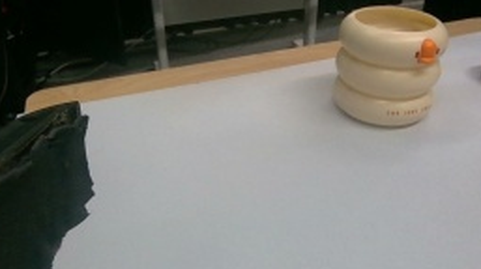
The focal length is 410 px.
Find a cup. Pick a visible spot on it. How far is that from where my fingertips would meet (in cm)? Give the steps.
Where the fingertips would meet: at (283, 132), depth ≈ 11.4 cm
Cup: at (393, 36), depth ≈ 36.4 cm
Forward = object depth − fingertip depth = 36.4 − 11.4 = 25.0 cm
Right of the fingertips ≈ 12.0 cm
Down from the fingertips ≈ -6.9 cm
Total distance = √(forward² + right² + down²) = √(25.0² + 12.0² + (-6.9)²) = 28.6 cm
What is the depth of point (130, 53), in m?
2.120
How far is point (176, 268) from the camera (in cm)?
26.5
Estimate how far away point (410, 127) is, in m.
0.409
